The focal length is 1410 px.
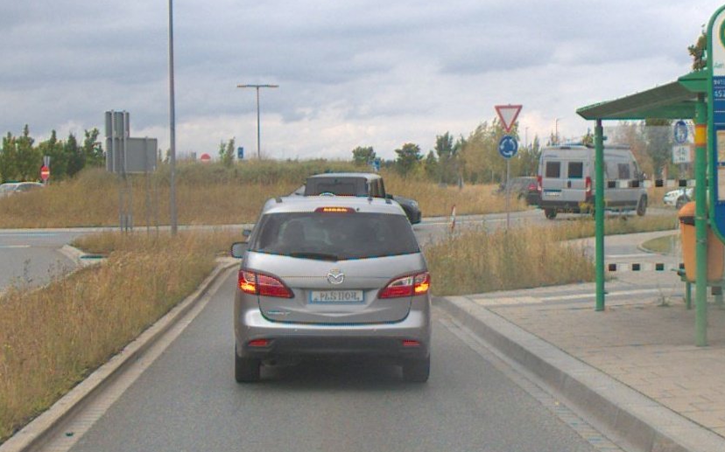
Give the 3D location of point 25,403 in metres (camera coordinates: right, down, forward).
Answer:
(-2.35, 1.19, 9.87)

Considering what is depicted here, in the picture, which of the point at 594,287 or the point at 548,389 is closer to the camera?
the point at 548,389

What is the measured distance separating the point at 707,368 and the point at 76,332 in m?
5.69

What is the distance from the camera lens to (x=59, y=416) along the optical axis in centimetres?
967

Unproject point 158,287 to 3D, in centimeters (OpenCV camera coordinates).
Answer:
(-284, 81, 1966)

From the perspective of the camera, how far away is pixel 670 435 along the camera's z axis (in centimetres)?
857

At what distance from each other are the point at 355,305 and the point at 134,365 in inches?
112

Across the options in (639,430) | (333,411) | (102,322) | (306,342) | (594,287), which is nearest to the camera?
(639,430)

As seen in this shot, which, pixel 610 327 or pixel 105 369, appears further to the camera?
pixel 610 327

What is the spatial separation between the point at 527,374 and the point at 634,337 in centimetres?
150

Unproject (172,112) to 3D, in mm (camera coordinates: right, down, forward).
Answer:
(-4952, -2823, 36601)

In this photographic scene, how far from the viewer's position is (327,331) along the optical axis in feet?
38.4

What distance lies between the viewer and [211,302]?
74.3 ft

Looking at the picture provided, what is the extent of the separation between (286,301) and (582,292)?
31.8 feet

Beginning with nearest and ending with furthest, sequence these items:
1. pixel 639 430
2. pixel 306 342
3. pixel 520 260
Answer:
pixel 639 430, pixel 306 342, pixel 520 260

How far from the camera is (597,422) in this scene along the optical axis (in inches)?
405

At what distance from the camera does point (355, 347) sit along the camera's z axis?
11.7m

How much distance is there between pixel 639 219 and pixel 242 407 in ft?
108

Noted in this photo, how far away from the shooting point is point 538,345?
13.9 m

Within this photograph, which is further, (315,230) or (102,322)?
(102,322)

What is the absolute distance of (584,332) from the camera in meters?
15.0

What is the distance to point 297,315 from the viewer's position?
463 inches

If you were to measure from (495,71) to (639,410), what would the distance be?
28670mm
